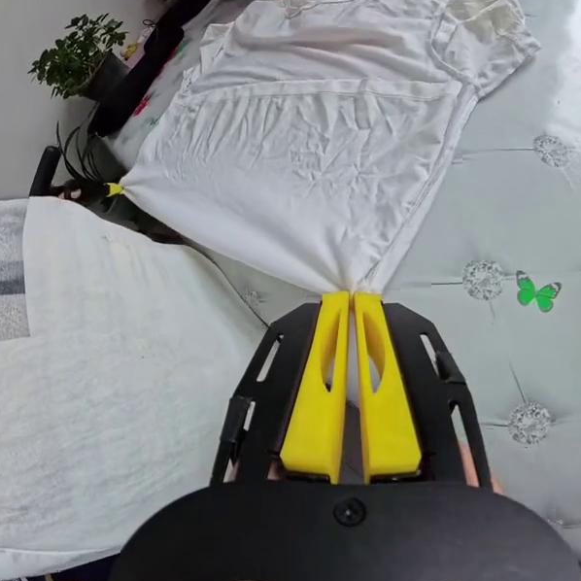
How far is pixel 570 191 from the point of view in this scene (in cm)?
13.2

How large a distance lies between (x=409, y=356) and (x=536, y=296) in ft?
0.516

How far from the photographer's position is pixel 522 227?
0.512 feet

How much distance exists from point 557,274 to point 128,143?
88.4 centimetres

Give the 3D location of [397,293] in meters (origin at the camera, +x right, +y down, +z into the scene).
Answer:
(0.085, 0.002, 0.205)

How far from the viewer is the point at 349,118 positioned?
0.801ft

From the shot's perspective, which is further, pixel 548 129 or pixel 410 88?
pixel 410 88

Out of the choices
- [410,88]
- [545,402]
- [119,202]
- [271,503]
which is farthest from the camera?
[119,202]

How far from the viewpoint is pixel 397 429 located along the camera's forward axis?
0.195 ft

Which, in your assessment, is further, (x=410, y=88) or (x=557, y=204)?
(x=410, y=88)

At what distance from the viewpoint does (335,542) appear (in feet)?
0.119

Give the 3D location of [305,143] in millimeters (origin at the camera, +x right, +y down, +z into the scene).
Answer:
(11, -152, 260)

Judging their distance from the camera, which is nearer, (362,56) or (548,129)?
(548,129)

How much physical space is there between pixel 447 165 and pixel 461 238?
0.222 ft

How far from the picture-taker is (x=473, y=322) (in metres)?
0.170

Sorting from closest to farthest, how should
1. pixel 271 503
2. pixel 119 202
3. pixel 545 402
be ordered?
1. pixel 271 503
2. pixel 545 402
3. pixel 119 202

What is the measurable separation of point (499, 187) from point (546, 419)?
7.43 inches

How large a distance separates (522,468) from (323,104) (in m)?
0.396

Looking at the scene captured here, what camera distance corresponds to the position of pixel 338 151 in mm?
242

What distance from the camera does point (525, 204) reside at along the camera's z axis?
15.5 centimetres

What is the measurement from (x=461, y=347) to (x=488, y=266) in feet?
0.215

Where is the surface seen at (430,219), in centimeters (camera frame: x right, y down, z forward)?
(11.2, -6.0, 19.7)

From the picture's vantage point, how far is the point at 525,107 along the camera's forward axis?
15.3 cm
